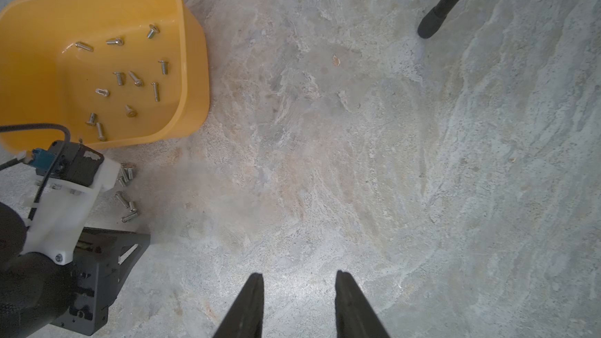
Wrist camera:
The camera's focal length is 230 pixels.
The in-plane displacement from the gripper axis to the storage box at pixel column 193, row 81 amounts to 11.0 centimetres left and 4.1 centimetres up.
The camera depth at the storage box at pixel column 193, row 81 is 23.5 centimetres.
